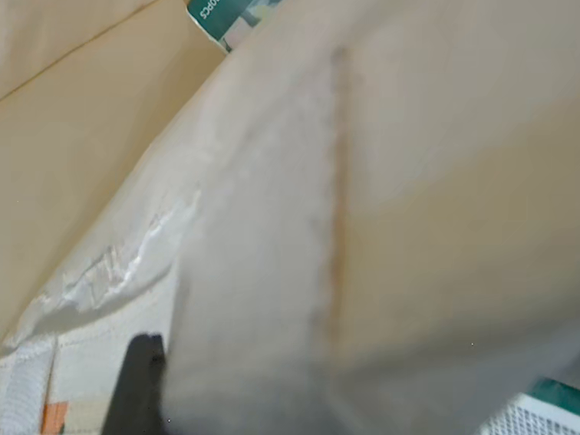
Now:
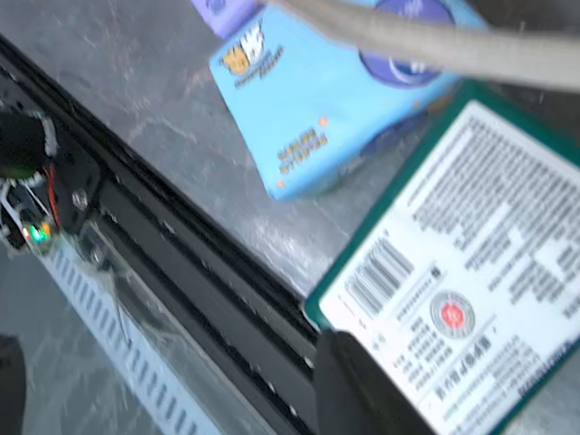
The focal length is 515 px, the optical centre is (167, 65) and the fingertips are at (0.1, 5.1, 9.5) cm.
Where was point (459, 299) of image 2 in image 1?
out of view
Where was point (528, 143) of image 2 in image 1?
[531, 403]
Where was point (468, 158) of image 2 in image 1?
[498, 433]
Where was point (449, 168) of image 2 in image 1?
out of view
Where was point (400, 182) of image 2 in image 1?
out of view
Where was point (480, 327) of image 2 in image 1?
out of view
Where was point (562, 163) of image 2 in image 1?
[567, 415]
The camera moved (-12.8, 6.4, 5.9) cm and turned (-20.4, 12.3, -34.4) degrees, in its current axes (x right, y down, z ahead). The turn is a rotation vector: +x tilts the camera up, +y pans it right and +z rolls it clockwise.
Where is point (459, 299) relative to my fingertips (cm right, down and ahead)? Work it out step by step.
Same point in image 1: out of view, so can't triangulate
Depth by eye ≈ 22.3 cm
Right of the camera ≈ 12.7 cm
Down from the camera ≈ 9.5 cm
Offset = (right, down, depth) - fingertips = (12.7, 9.5, 22.3) - (0.1, 5.1, 9.5) = (12.6, 4.4, 12.8) cm
Would the fingertips close on that exact spot? no
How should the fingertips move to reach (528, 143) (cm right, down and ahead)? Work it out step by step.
Same point in image 1: (531, 403)
Lens distortion: small
Without the rotation = (531, 403) rotated by (20.4, -12.3, 34.4) degrees = (203, 254)
Parallax in x = 203 - 528 = -325 px
Pixels from centre = 203 - 167 = 36 px
Depth = (focal length · move right - pixels from centre · move ahead) / parallax = (515 · (-12.8) - 36 · 5.9) / (-325) = (-6592 - 212.4) / (-325) = -6804.4 / (-325) = 20.9 cm
Right of the camera ≈ 14.7 cm
Down from the camera ≈ 3.0 cm
Offset = (right, down, depth) - fingertips = (14.7, 3.0, 20.9) - (0.1, 5.1, 9.5) = (14.6, -2.1, 11.4) cm
Would the fingertips close on that exact spot? no
